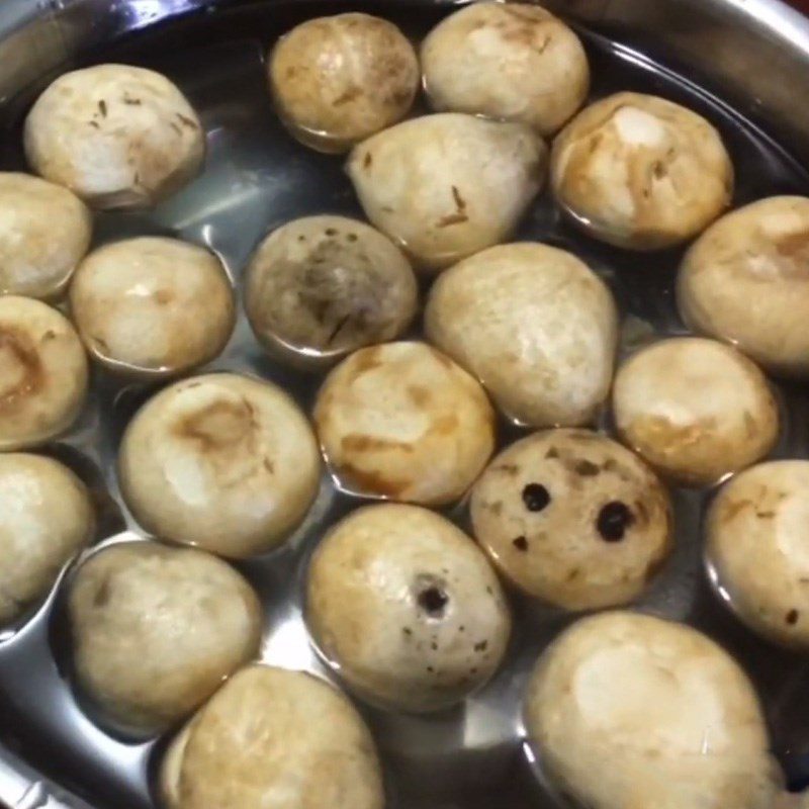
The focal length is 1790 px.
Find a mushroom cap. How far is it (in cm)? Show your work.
Pixel: (406, 609)
Edge pixels: (337, 526), (474, 688)
Size in pixels = √((474 − 337)² + (688 − 526)²) = 212 px
True size ≈ 4.0 cm
Depth = focal length × true size / size in pixels = 1790 × 4.0 / 212 = 33.8 cm
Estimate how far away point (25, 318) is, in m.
0.359
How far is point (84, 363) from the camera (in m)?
0.367
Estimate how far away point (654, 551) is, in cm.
34.9
